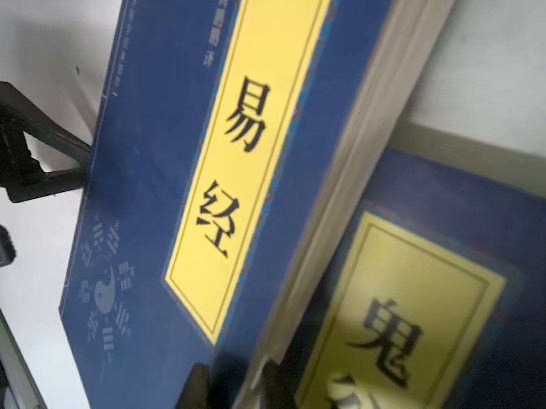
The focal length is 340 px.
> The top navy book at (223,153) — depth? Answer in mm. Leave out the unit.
97
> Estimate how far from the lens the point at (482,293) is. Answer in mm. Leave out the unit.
75
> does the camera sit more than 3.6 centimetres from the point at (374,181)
yes
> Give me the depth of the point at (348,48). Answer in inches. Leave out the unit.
2.8
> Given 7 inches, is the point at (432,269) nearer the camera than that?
yes
